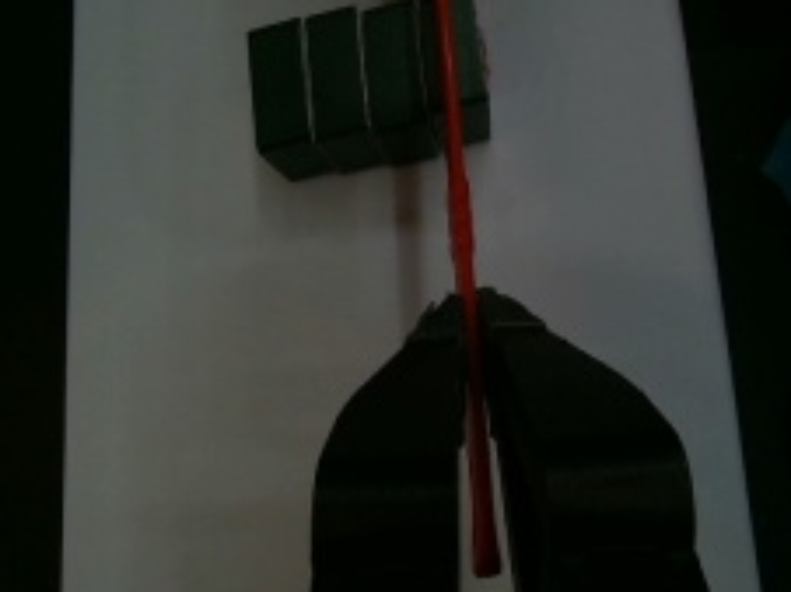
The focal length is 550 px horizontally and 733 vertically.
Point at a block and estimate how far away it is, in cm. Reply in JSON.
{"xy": [285, 134], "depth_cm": 19.4}
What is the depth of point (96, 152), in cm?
24.6
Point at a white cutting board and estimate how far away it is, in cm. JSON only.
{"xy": [225, 310], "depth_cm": 23.0}
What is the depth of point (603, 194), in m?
0.221
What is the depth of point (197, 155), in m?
0.241
